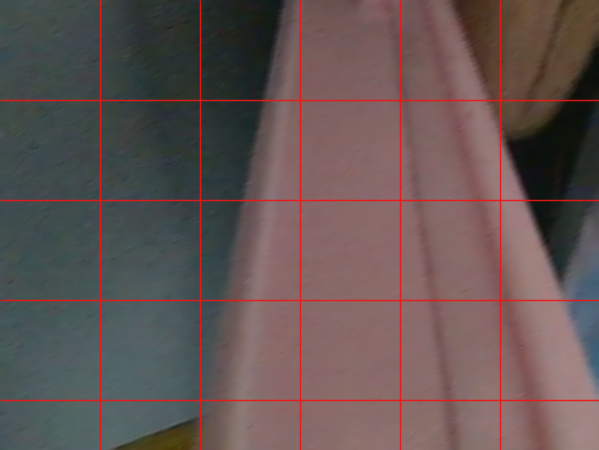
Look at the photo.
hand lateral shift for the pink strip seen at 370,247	Left by 0.3cm.
